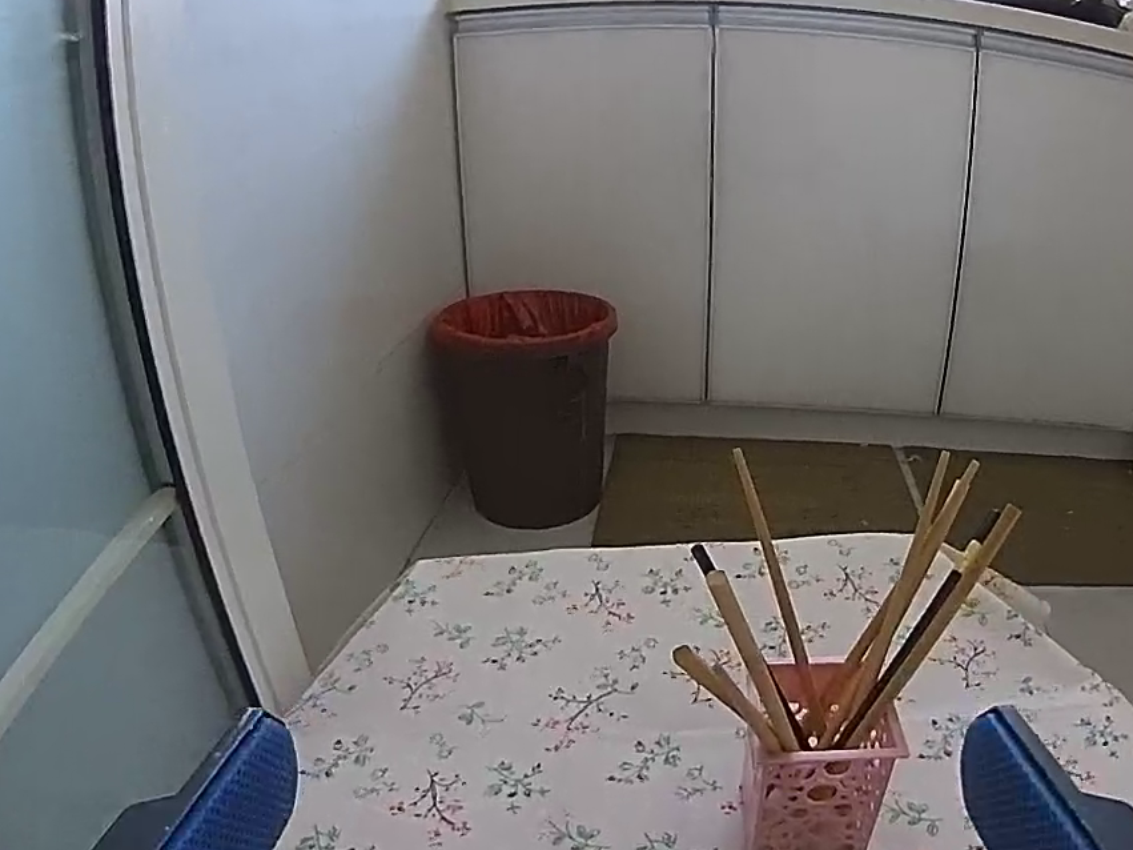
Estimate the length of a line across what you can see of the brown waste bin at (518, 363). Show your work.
Actual span: about 37.1 cm
Opposite edges: (523, 289), (523, 526)
Apparent span = 526 - 289 = 237 px
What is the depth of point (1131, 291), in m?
1.177
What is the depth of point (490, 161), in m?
1.209
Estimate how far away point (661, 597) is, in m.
0.641
